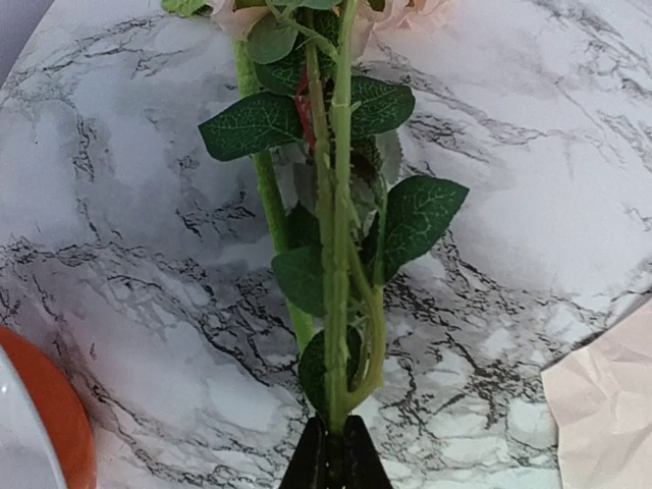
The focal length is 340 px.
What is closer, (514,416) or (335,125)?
(335,125)

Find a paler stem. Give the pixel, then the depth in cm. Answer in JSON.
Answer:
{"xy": [270, 204], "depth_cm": 13.7}

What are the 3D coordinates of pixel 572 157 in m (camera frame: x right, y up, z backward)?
(0.124, 0.048, -0.143)

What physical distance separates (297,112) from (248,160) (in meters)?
0.05

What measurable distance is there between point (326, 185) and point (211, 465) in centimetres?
12.9

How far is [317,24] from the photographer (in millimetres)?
93

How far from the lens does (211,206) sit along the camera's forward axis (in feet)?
0.46

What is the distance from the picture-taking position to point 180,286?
5.33 inches

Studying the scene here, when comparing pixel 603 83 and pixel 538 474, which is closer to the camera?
pixel 538 474

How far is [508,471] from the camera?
124 mm

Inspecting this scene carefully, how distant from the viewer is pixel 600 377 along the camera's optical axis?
0.13 m

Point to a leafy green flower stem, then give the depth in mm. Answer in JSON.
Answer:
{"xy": [336, 256], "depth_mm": 81}

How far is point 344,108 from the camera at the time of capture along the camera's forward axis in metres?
0.09

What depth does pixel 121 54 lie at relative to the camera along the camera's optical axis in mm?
152

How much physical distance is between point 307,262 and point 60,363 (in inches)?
5.82

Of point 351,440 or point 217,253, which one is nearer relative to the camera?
point 351,440

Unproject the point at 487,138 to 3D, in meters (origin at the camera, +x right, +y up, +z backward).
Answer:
(0.073, 0.053, -0.144)

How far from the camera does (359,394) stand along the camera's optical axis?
0.08 metres

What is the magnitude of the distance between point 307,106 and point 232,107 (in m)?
0.03
